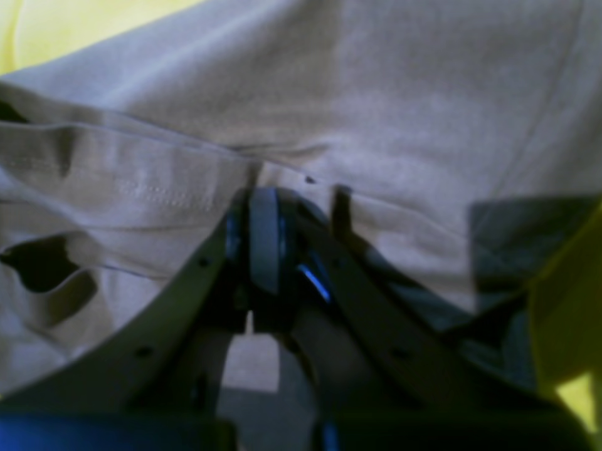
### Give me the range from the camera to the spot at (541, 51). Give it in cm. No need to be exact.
9 centimeters or so.

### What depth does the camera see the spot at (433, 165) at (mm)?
Around 103 millimeters.

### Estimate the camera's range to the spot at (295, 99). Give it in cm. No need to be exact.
About 11 centimeters.

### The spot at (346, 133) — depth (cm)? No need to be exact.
That's 11 centimeters.

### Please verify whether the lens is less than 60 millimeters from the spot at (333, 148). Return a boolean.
False

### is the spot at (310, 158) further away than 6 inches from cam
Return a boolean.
False

